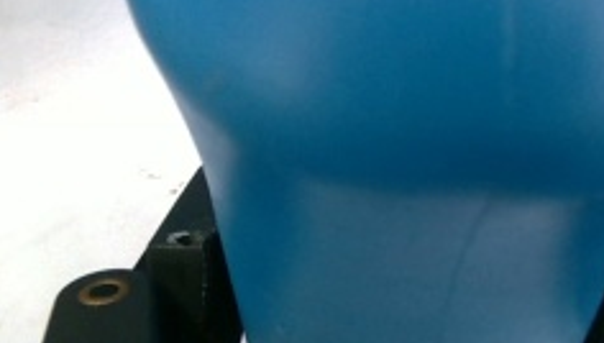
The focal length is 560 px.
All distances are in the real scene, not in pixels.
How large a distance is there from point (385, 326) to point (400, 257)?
0.012 metres

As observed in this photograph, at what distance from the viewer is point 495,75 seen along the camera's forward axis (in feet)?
0.127

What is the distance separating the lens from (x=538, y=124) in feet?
0.130

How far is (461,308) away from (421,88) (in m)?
0.026

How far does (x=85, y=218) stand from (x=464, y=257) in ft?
0.679

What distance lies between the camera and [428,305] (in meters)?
0.055

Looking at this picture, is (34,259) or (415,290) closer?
(415,290)

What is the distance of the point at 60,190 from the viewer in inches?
9.49

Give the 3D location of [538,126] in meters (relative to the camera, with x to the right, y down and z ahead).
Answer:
(0.017, -0.003, 0.040)

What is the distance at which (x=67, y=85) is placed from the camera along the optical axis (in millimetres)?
290

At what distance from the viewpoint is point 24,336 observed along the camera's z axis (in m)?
0.196

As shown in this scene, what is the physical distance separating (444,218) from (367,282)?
12 millimetres

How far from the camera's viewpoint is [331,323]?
60 millimetres

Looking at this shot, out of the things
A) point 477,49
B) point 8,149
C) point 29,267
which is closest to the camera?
point 477,49

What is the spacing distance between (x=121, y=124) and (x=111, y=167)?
28 mm

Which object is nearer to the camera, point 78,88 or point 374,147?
point 374,147

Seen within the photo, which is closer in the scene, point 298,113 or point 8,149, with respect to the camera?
point 298,113

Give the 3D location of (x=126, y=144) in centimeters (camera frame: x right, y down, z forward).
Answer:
(-7.9, -1.2, 25.8)

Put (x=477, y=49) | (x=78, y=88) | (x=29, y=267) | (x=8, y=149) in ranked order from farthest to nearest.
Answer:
(x=78, y=88), (x=8, y=149), (x=29, y=267), (x=477, y=49)

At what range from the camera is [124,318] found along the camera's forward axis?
6.5 cm

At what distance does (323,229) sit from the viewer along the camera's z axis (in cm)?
5.0

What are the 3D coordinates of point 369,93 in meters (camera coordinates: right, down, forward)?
(0.005, -0.006, 0.040)

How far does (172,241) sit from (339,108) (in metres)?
0.045
